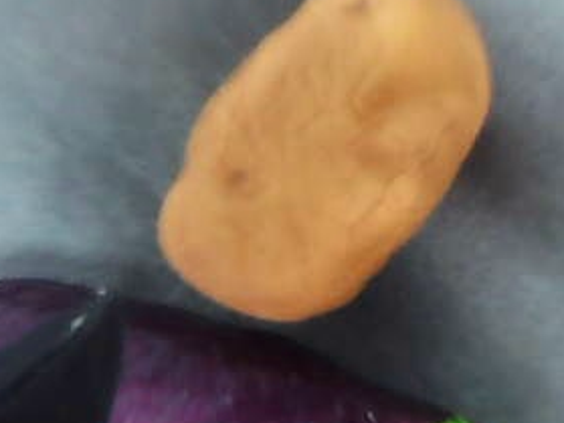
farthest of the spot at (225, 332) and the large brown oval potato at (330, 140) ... The spot at (225, 332)
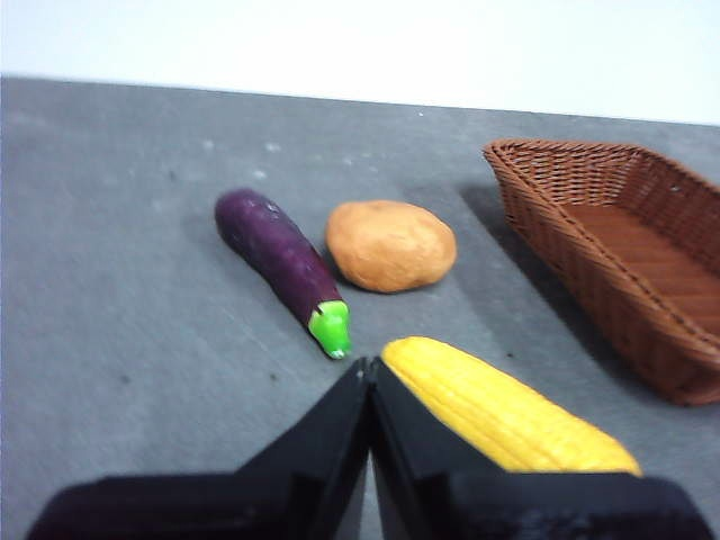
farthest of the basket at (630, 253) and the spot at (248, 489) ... The basket at (630, 253)
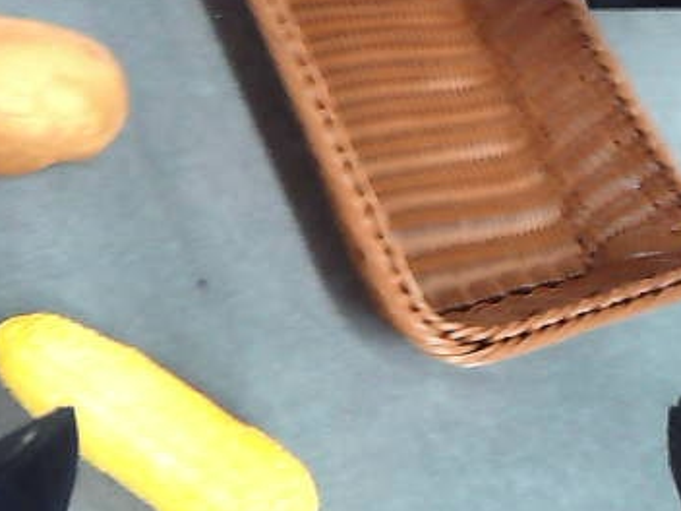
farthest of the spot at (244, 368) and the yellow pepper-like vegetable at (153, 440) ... The spot at (244, 368)
